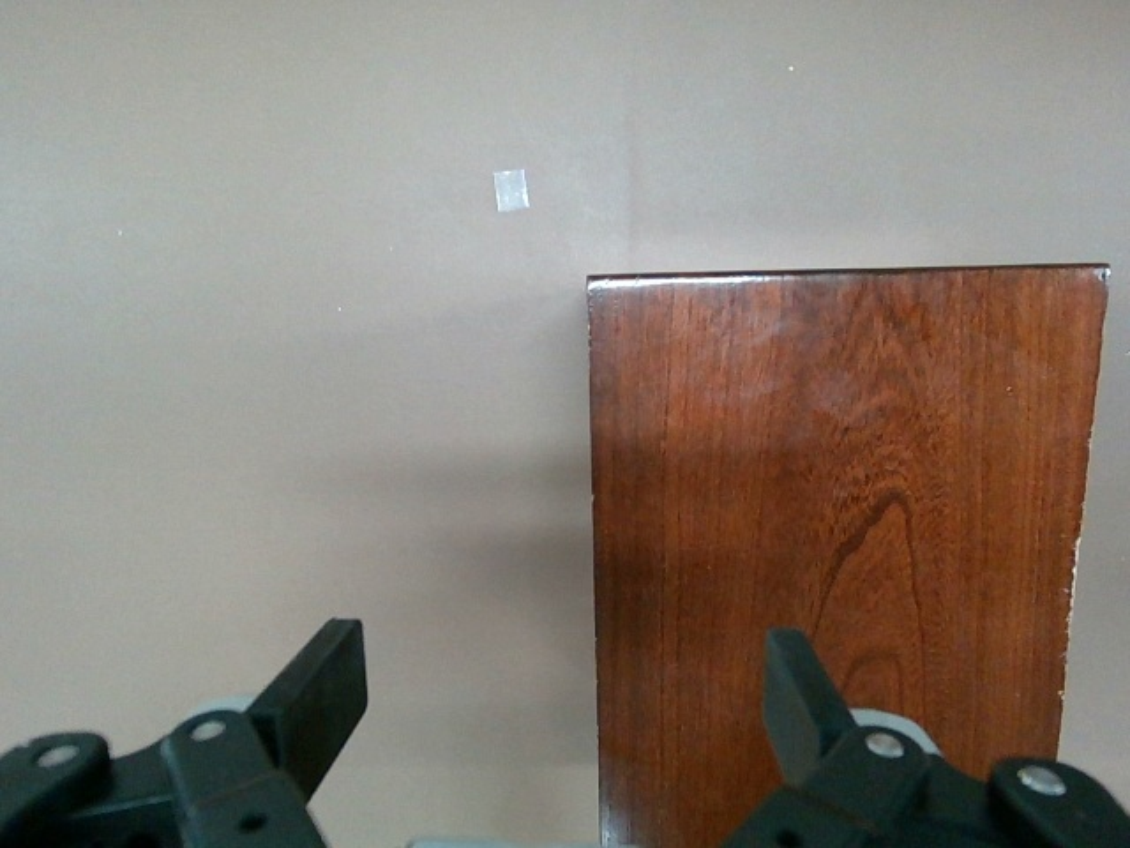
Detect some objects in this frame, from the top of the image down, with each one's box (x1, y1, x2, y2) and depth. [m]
1. white tape piece: [494, 170, 530, 212], 0.533 m
2. brown wooden board: [588, 265, 1107, 848], 0.350 m

